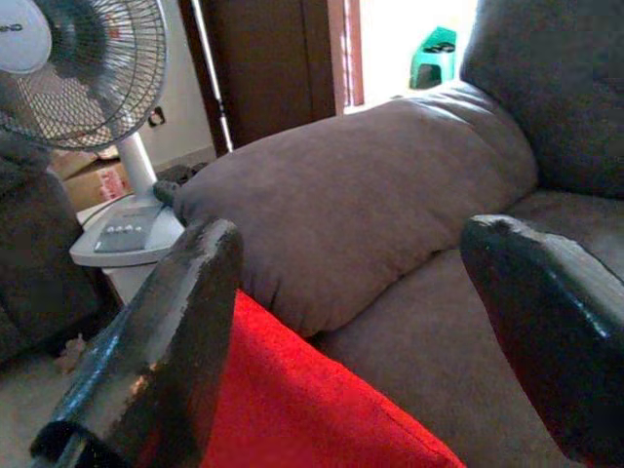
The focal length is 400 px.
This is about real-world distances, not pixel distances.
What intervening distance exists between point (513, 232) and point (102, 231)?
828 millimetres

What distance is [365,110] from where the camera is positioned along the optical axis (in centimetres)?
62.3

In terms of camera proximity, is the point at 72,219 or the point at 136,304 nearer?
the point at 136,304

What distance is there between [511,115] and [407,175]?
284mm

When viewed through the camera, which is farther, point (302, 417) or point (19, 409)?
point (19, 409)

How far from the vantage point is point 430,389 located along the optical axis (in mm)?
353

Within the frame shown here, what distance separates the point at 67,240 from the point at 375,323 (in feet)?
2.761

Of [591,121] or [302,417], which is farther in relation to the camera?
[591,121]

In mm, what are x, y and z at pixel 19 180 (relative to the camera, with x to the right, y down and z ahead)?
(-625, -90, 841)

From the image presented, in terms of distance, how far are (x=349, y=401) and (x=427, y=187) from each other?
30.5 cm

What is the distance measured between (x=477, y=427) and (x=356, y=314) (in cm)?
15.7

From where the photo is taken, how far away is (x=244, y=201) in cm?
43.3

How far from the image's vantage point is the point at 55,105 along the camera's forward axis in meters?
0.628

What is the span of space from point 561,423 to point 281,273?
0.335m

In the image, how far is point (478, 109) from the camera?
64.5 centimetres

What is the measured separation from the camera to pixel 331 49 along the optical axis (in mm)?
1179

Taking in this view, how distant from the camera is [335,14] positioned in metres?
1.147

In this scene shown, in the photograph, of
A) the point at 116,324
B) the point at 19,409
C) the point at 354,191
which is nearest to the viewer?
the point at 116,324

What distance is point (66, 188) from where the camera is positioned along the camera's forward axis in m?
0.982

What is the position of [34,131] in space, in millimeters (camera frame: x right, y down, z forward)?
(-451, -149, 640)

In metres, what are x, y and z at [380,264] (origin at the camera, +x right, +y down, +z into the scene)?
(0.076, 0.046, 0.444)

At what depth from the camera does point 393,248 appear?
0.455 meters

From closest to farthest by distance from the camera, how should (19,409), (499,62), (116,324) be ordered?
1. (116,324)
2. (499,62)
3. (19,409)
